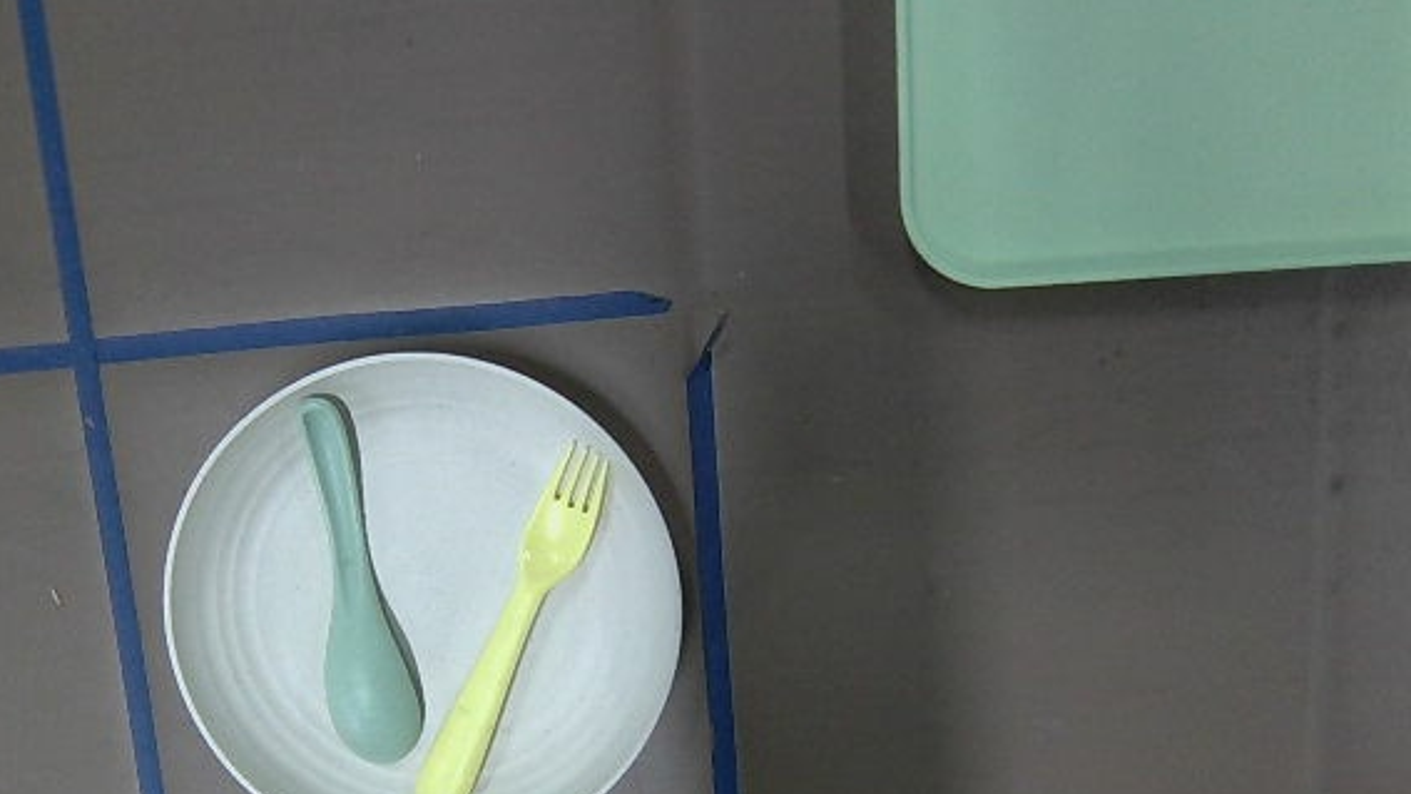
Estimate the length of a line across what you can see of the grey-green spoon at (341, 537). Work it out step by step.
Physical size ≈ 15.2 cm
Endpoints: (313, 396), (386, 762)
Size in the image = √((386 - 313)² + (762 - 396)²) = 373 px
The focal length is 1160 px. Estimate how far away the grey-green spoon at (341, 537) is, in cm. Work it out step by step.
Depth = focal length × physical size / size in the image = 1160 × 15.2 / 373 = 47.3 cm
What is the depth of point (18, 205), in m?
0.450
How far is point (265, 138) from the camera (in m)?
0.444
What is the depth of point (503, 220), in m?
0.449
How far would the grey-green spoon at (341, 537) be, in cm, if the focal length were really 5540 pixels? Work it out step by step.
Depth = focal length × physical size / size in the image = 5540 × 15.2 / 373 = 225.8 cm
